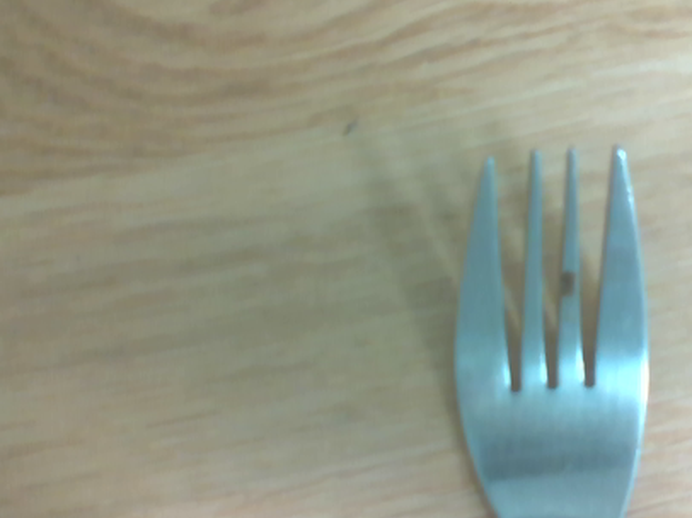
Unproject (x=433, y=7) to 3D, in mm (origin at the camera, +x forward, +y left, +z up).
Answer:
(156, -13, 37)

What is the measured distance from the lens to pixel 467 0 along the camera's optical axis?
6.12 inches

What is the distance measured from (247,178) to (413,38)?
32mm

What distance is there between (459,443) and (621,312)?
0.030 metres

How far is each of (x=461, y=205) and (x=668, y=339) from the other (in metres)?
0.037

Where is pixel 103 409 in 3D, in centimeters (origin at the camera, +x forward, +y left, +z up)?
(15.4, 3.6, -2.2)

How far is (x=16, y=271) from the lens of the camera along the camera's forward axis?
15.6cm

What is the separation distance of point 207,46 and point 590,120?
58 mm

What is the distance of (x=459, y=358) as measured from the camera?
15.0 centimetres

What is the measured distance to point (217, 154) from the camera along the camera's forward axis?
6.12 inches

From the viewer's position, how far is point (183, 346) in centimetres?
15.4

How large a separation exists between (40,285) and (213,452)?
0.117ft

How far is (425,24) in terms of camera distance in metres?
0.155

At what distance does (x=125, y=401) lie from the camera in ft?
0.505

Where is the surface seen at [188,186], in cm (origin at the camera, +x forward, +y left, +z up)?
(15.5, 2.3, 1.1)

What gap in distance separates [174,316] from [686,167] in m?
0.079

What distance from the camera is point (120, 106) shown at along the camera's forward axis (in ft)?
0.514

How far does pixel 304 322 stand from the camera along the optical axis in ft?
0.503
